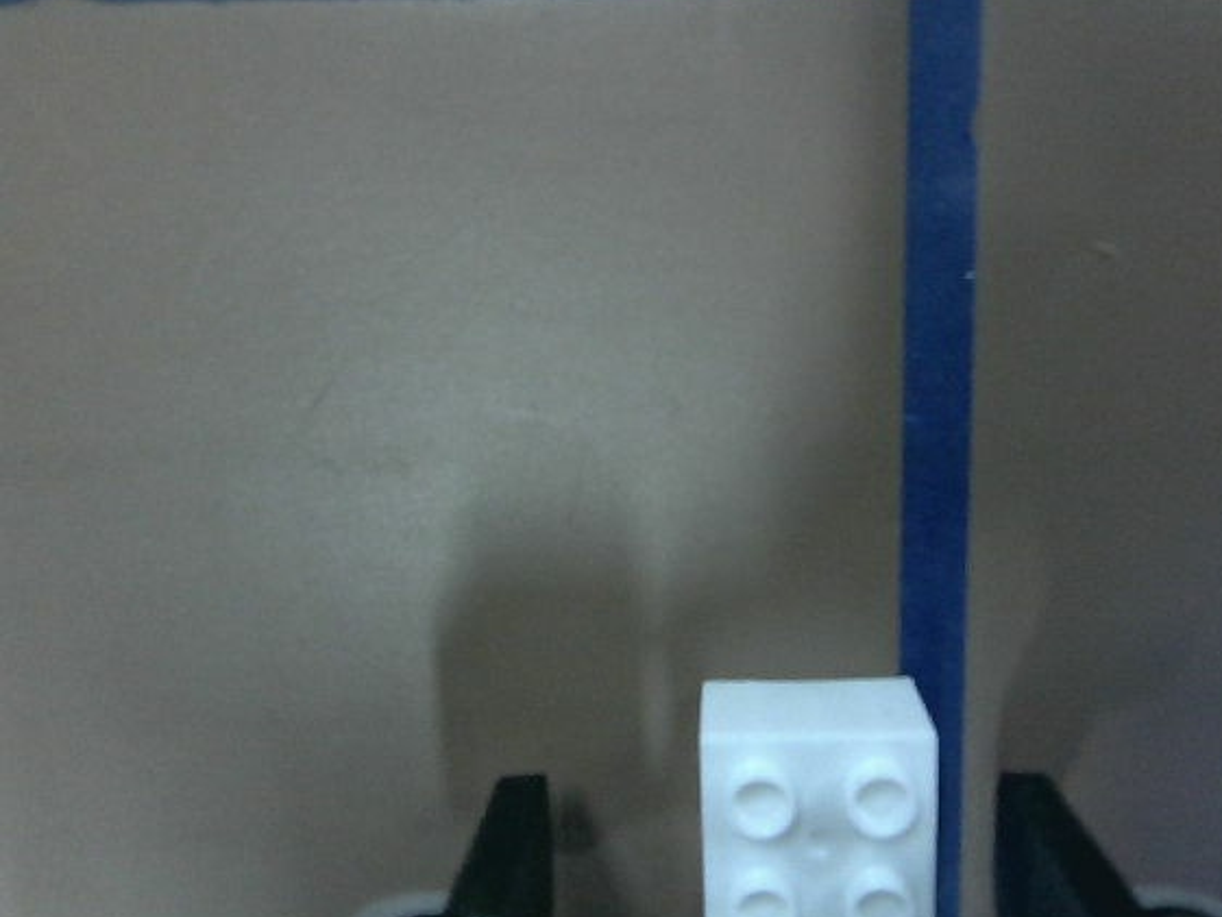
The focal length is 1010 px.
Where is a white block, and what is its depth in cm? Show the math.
Location: (820, 769)
Edge pixels: (701, 817), (934, 811)
Span in pixels = √((934 − 701)² + (817 − 811)²) = 233 px
Physical span ≈ 3.3 cm
Depth = focal length × physical span ÷ span in pixels = 1010 × 3.3 ÷ 233 = 14.3 cm
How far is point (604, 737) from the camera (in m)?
0.16
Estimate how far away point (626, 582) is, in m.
0.16
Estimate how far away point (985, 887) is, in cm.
16.6
